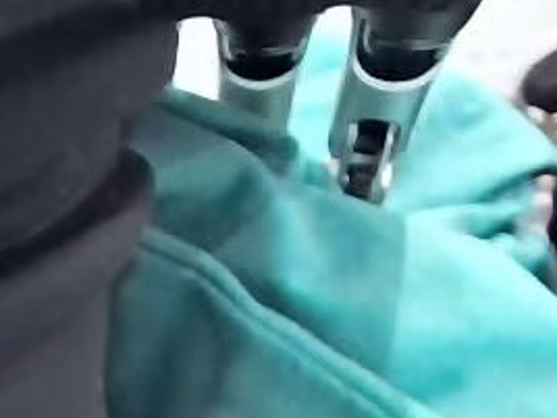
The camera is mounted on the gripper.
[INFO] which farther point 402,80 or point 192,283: point 402,80
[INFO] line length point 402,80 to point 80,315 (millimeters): 89
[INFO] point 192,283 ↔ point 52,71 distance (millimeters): 57
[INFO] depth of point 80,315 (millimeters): 63
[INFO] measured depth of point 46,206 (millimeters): 58
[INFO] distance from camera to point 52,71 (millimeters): 52
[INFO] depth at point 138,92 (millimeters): 63
